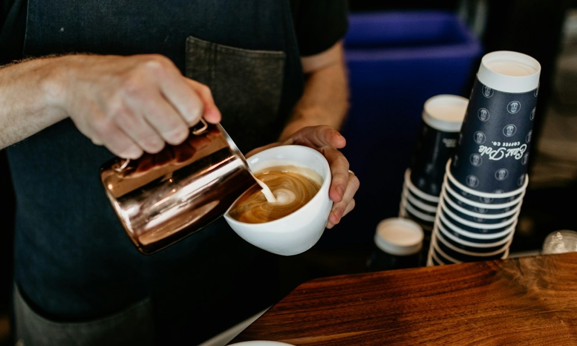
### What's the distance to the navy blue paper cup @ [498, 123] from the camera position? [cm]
Around 69.6 centimetres

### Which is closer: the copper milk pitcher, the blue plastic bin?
The copper milk pitcher

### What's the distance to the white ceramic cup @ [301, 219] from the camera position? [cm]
Around 65.3 centimetres

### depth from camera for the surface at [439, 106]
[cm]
Around 87.3 centimetres

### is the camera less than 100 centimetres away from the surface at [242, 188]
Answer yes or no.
Yes

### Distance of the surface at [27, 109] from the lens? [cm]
Around 67.7 centimetres

